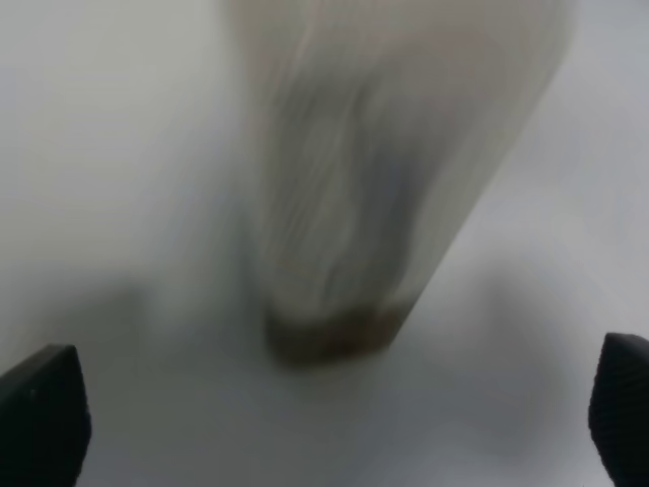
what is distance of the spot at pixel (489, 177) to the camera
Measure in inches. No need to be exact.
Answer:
The camera is 8 inches from the spot at pixel (489, 177).
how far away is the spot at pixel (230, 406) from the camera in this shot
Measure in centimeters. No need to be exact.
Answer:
I'd estimate 17 centimeters.
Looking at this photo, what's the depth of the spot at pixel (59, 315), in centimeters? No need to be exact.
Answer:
The spot at pixel (59, 315) sits about 18 centimeters away.
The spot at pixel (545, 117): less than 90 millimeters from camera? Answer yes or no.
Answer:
no
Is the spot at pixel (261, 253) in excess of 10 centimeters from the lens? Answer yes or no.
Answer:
yes
